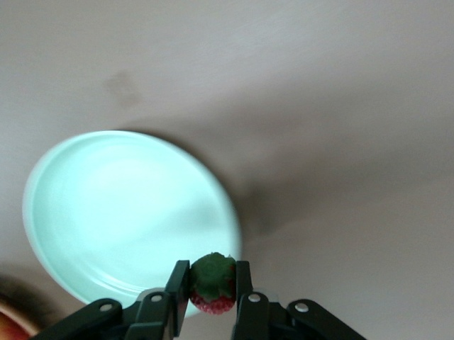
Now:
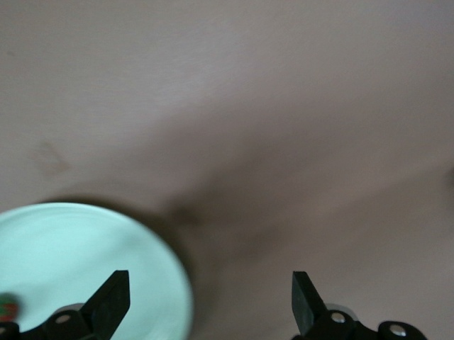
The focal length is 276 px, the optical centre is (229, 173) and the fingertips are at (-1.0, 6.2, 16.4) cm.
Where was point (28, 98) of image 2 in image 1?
[110, 25]
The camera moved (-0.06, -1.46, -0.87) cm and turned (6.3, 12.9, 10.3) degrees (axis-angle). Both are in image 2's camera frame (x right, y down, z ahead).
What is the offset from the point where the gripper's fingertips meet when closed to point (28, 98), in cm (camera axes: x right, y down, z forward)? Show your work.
Match in image 1: (110, 25)
Lens distortion: small
Corrected for the turn = (110, 25) rotated by (-6.3, -12.9, -10.3) degrees = (10, 75)
Shift in y = 75 − 98 = -23 px
Pixels from centre = 75 − 173 = -98 px
Depth = (focal length × move down − pixels from centre × move ahead) / shift = (276 × (-1.46) − (-98) × (-0.87)) / (-23) = (-402.96 − 85.26) / (-23) = -488.22 / (-23) = 21.2 cm
Right of the camera ≈ -15.7 cm
Down from the camera ≈ -5.8 cm
Offset = (right, down, depth) − fingertips = (-15.7, -5.8, 21.2) − (-1.0, 6.2, 16.4) = (-14.7, -12.0, 4.8) cm
Between the fingers? no
